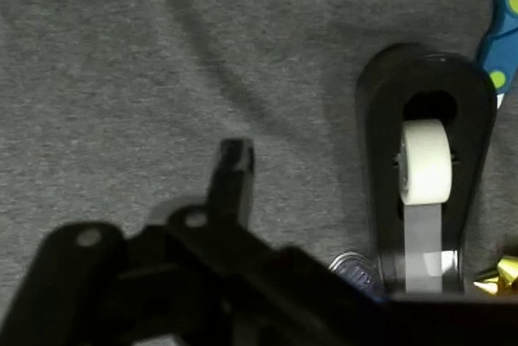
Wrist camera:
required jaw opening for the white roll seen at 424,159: 2.5 cm
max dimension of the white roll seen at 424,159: 4.1 cm
